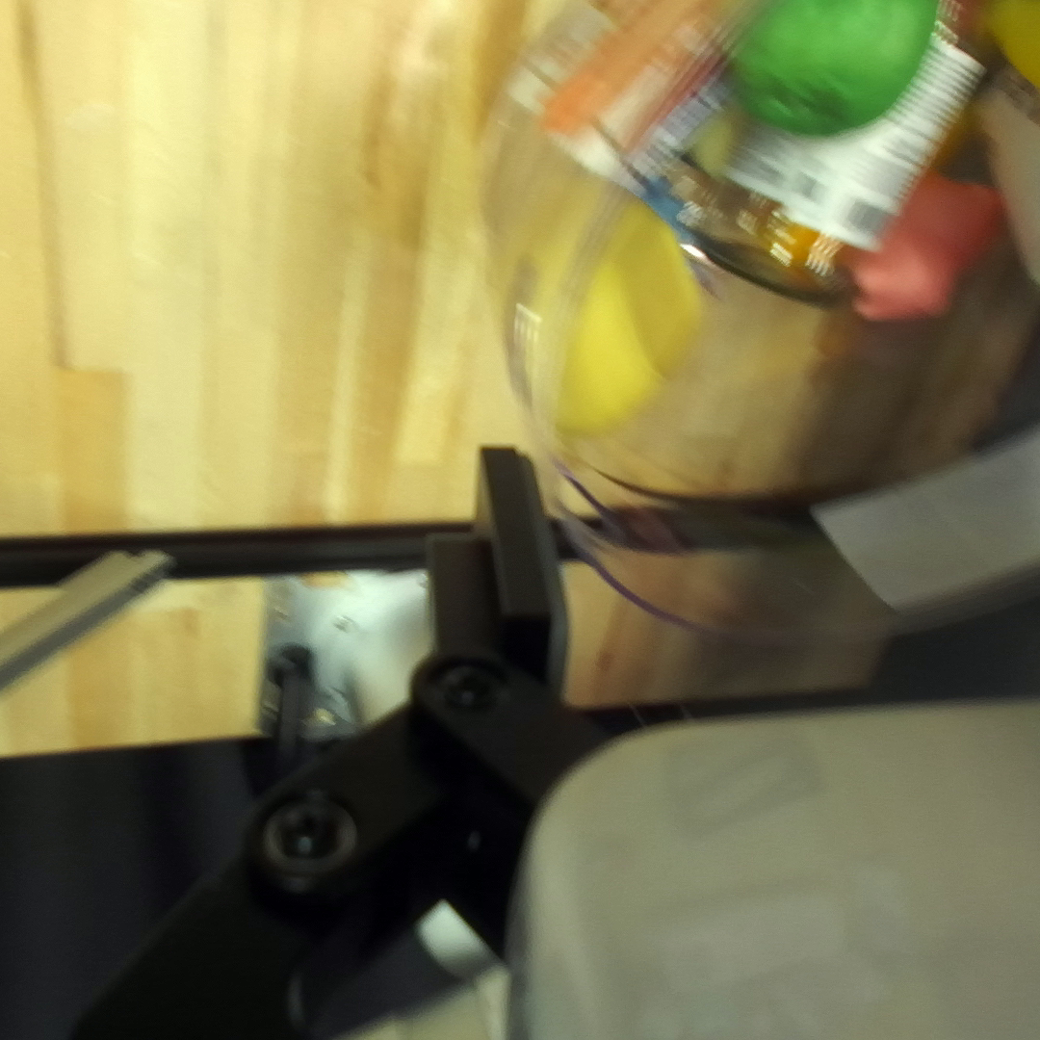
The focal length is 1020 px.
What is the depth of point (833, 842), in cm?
6.9
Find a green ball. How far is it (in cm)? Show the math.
Pixel: (832, 52)
Opposite edges: (732, 67), (918, 67)
Span in the image = 918 - 732 = 186 px
Real span ≈ 6.1 cm
Depth = focal length · real span / span in the image = 1020 · 6.1 / 186 = 33.5 cm
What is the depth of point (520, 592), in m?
0.110
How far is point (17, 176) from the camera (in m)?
0.438
